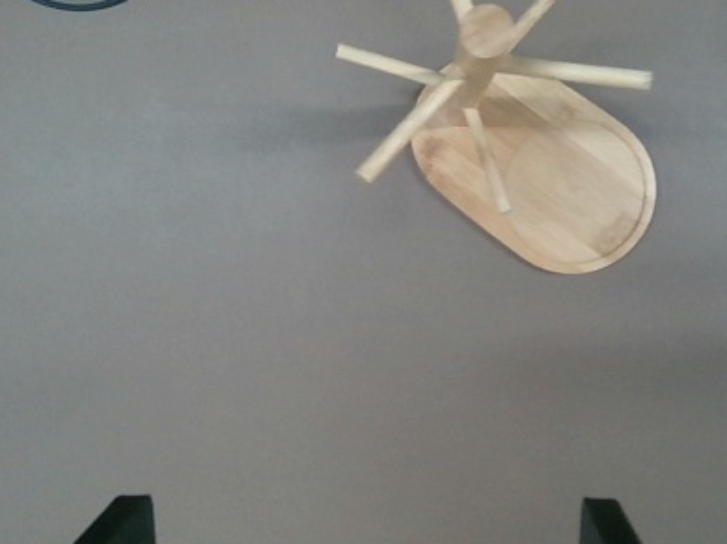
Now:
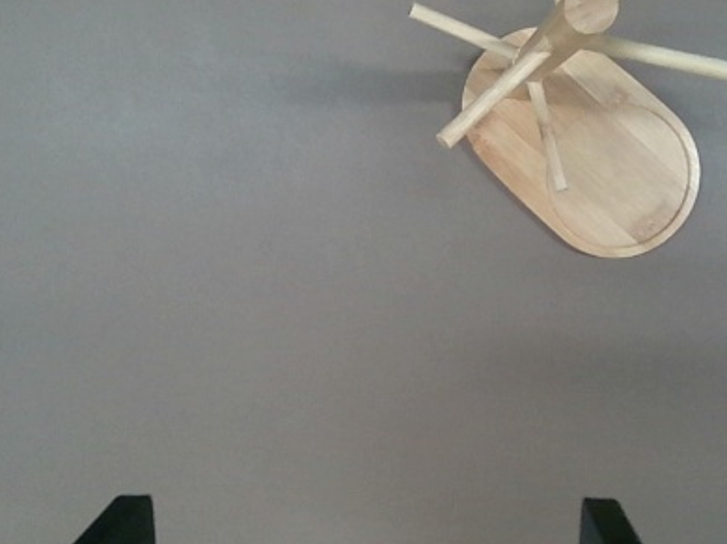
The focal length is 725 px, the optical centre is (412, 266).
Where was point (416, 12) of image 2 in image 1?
[342, 52]
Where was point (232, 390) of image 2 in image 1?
[212, 441]
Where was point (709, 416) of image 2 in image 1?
[694, 424]
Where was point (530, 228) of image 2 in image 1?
[492, 252]
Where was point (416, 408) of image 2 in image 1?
[398, 443]
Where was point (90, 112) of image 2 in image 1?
[49, 180]
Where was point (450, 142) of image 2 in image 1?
[368, 177]
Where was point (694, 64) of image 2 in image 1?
[605, 77]
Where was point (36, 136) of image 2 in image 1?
out of view
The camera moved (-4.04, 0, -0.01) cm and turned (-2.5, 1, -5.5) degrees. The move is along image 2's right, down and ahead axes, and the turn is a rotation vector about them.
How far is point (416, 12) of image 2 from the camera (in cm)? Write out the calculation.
Match in image 1: (342, 52)
Lens distortion: small
With the camera's turn undone = (342, 52) rotated by (2.5, -1, 5.5) degrees = (351, 10)
Shift in x = 351 − 416 = -65 px
Pixels from centre = 351 − 412 = -61 px
Depth = (focal length × move right − pixels from centre × move ahead) / shift = (725 × (-4.04) − (-61) × (-0.01)) / (-65) = (-2929 − 0.61) / (-65) = -2929.61 / (-65) = 45.1 cm
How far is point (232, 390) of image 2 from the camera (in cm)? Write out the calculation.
Match in image 1: (212, 441)
Lens distortion: small
With the camera's turn undone = (212, 441) rotated by (2.5, -1, 5.5) degrees = (186, 388)
Shift in x = 186 − 232 = -46 px
Pixels from centre = 186 − 412 = -226 px
Depth = (focal length × move right − pixels from centre × move ahead) / shift = (725 × (-4.04) − (-226) × (-0.01)) / (-46) = (-2929 − 2.26) / (-46) = -2931.26 / (-46) = 63.7 cm
